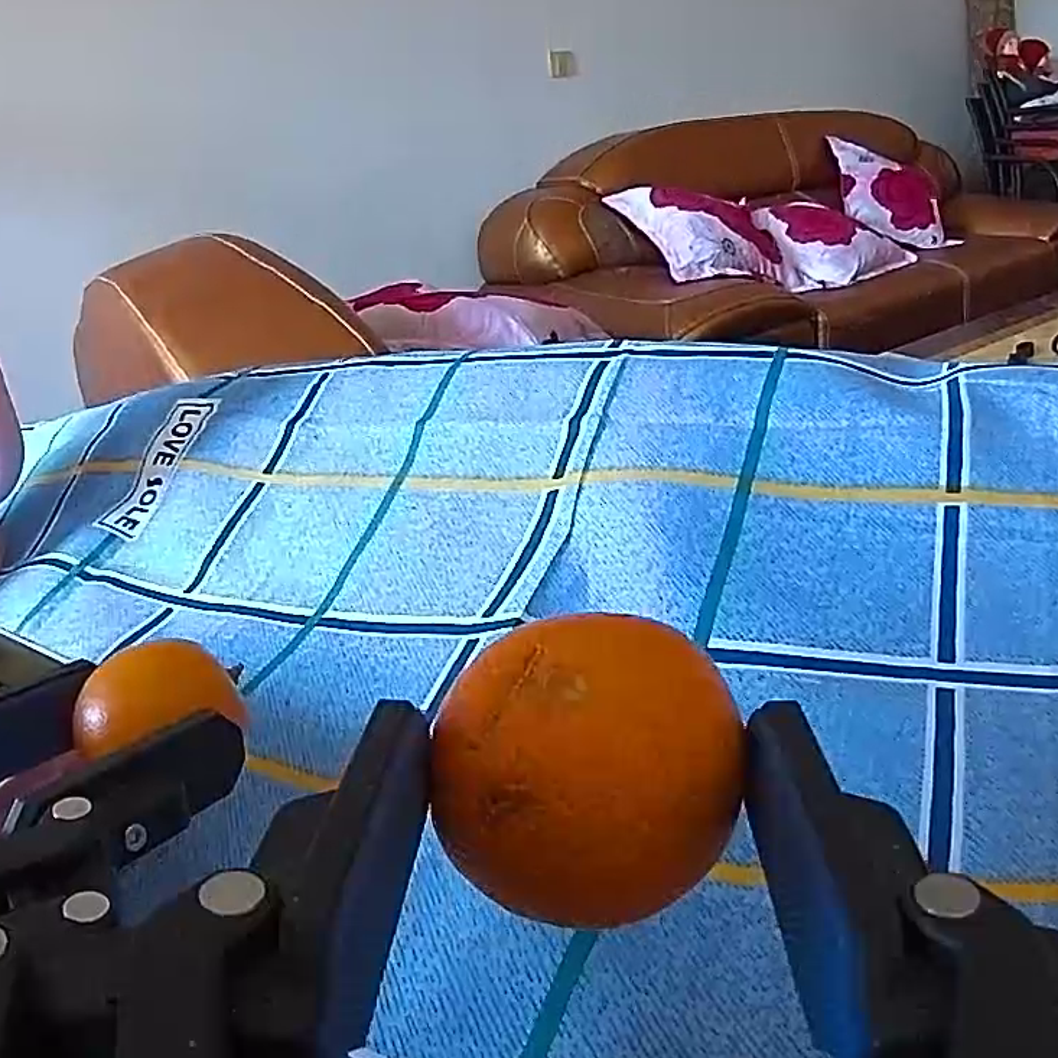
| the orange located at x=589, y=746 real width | 4.1 cm |
